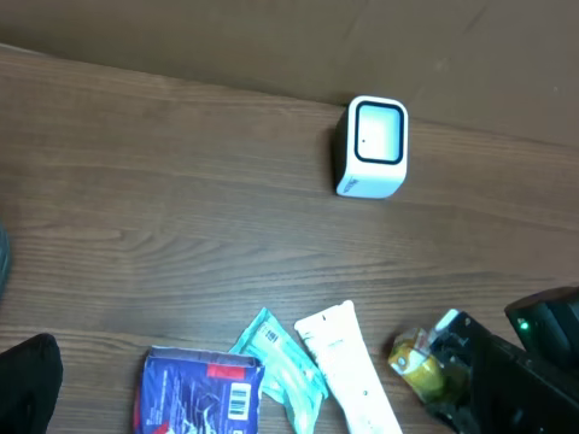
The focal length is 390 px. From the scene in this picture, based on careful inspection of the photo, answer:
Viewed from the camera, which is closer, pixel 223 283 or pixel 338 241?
pixel 223 283

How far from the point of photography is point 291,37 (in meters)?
0.533

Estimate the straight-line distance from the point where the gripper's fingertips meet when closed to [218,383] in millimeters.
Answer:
318

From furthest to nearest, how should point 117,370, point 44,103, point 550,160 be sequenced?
point 550,160
point 44,103
point 117,370

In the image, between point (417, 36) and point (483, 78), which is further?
point (483, 78)

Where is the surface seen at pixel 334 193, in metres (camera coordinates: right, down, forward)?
(0.065, -0.034, 0.581)

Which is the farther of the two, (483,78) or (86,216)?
(483,78)

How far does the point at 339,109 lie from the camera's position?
2.120ft

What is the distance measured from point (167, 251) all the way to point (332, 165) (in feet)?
0.901

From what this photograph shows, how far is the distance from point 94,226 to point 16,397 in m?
0.437

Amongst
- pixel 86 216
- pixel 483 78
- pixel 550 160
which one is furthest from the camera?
pixel 550 160

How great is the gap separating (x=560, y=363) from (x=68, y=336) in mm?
477

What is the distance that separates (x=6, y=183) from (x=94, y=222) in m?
0.119

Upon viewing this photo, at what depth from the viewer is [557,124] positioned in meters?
0.697

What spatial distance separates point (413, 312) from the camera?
21.36 inches

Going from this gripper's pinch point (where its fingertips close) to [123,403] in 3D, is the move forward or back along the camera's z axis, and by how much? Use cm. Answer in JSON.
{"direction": "forward", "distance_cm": 31.2}

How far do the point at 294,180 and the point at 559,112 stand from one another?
45.6 centimetres

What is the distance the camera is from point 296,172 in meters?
0.577

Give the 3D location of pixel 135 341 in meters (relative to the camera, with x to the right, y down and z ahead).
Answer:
(-0.176, 0.142, 0.433)

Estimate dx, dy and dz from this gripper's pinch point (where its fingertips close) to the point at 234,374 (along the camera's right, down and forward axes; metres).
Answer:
(-0.047, 0.122, 0.290)

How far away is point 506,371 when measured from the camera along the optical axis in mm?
80

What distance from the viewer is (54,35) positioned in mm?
527

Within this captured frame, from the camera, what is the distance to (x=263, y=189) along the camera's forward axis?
55.2 centimetres

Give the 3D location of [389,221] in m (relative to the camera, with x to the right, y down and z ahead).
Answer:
(0.145, 0.006, 0.588)

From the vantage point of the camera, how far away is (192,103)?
575mm

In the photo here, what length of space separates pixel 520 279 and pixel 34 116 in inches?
28.96

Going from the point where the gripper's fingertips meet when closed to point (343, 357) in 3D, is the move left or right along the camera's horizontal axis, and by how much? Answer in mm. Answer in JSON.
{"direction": "right", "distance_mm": 70}
